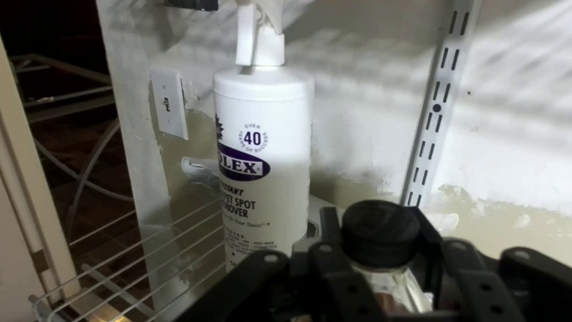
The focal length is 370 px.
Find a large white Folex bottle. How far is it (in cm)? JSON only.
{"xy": [263, 90], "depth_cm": 26.4}
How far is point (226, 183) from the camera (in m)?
0.307
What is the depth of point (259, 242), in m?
0.322
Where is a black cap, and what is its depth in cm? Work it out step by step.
Location: (380, 229)
Edges: (341, 230), (415, 237)
Size in the image = √((415 − 341)² + (237 − 230)²) = 74 px
True size ≈ 2.8 cm
Depth = focal length × true size ÷ size in the image = 370 × 2.8 ÷ 74 = 14.0 cm
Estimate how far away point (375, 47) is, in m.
0.405
